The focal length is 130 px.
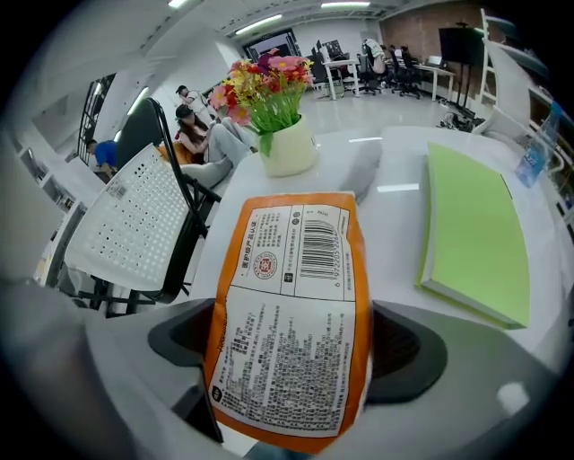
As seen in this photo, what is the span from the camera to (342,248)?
0.272 ft

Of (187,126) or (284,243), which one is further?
(187,126)

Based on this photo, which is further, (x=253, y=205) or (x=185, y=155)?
(x=185, y=155)

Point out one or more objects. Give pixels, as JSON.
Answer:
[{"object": "packet", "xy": [291, 315]}]

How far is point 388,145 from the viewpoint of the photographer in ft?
0.660

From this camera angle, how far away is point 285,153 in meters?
0.192

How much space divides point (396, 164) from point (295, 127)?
175 mm

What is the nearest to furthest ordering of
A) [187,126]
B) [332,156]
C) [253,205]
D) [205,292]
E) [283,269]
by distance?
[283,269], [253,205], [205,292], [332,156], [187,126]

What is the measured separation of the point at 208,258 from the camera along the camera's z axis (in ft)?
0.656

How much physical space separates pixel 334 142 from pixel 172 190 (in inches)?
17.05

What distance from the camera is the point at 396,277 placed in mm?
108

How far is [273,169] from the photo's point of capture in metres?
0.220

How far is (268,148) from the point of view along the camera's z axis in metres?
0.184

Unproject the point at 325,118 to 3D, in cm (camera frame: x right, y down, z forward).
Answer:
(49.3, -151.9, 142.1)

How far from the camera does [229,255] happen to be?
0.308ft

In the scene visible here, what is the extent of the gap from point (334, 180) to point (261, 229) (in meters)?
0.159

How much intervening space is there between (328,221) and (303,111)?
2.724 metres

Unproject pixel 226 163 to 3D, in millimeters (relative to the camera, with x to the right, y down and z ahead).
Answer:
(-652, -761, 1281)
